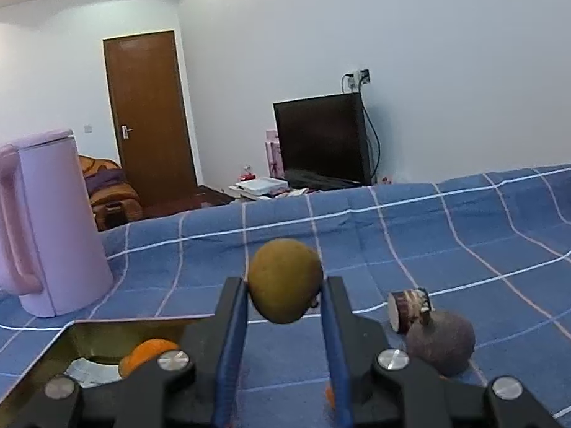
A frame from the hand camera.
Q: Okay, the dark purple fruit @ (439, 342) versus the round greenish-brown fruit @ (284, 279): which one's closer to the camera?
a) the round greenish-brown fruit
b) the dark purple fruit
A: a
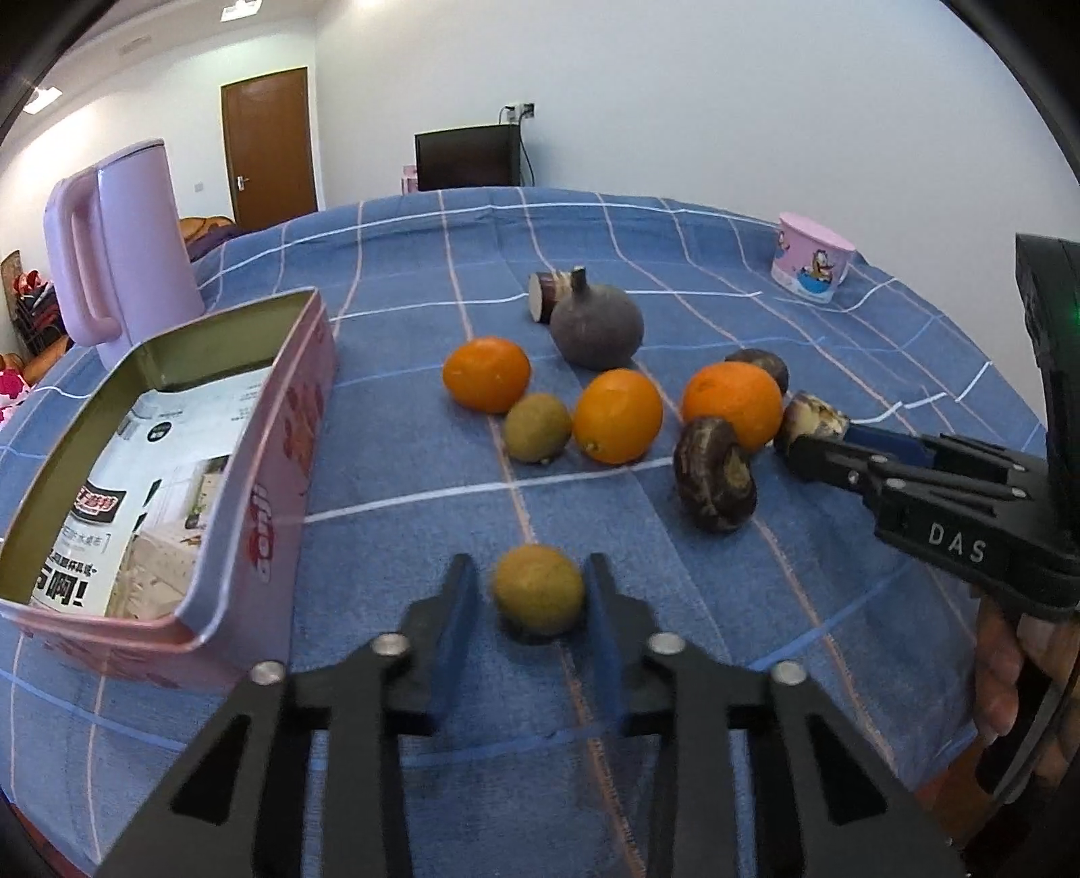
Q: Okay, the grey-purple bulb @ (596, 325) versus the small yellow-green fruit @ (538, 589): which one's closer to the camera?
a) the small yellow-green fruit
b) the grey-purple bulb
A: a
